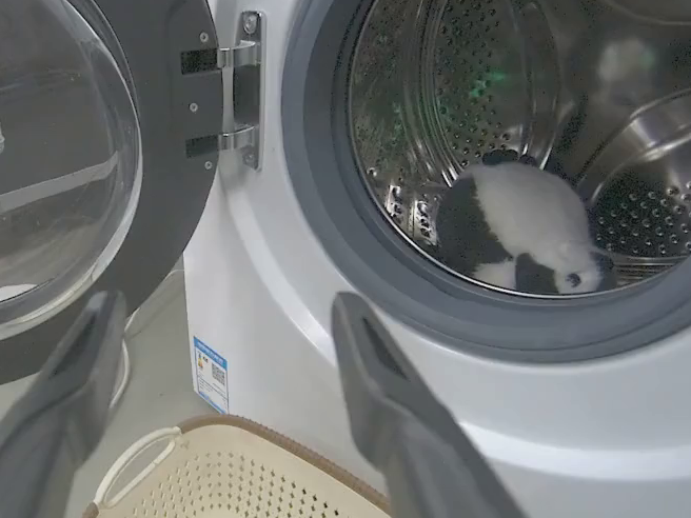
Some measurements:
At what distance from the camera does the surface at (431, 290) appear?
approx. 19.2 in
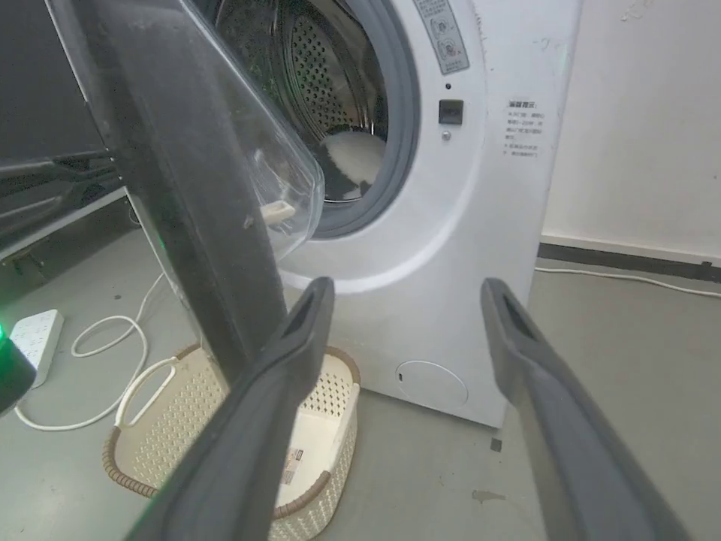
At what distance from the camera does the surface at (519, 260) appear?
approx. 14.5 in
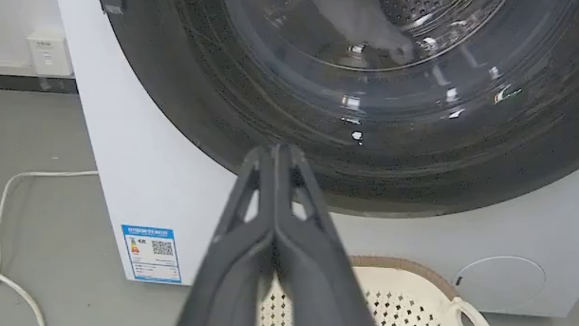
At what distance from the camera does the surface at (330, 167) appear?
approx. 18.6 in
